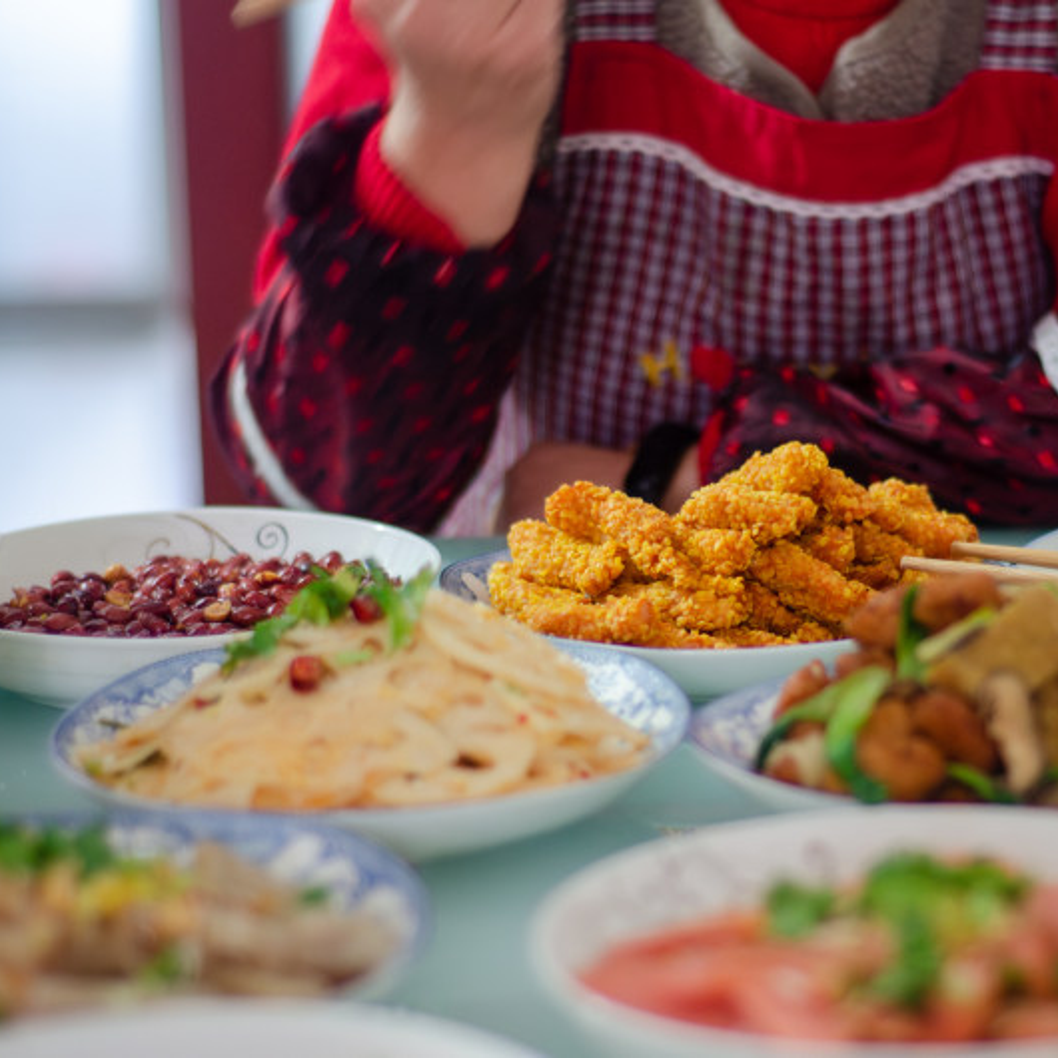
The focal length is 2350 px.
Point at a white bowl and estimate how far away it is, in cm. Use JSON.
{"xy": [847, 859], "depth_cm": 63.5}
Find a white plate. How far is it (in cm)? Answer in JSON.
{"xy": [753, 719], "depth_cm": 78.6}
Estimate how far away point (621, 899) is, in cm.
61.6
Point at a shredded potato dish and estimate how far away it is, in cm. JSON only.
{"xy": [374, 711], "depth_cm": 73.7}
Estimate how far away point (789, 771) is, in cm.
72.1
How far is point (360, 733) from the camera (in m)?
0.728
